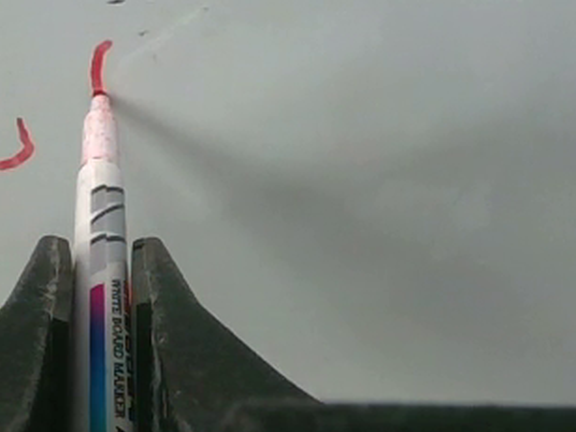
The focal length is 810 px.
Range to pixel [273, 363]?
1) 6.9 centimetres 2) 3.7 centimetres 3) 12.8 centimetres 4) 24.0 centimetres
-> 4
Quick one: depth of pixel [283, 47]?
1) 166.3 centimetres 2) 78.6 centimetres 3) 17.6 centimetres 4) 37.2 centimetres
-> 3
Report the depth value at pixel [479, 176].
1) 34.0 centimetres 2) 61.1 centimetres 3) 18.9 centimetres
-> 3
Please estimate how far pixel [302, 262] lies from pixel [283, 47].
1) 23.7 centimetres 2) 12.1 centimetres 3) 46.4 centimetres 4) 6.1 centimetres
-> 4
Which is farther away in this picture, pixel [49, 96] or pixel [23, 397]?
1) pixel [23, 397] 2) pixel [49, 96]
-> 2
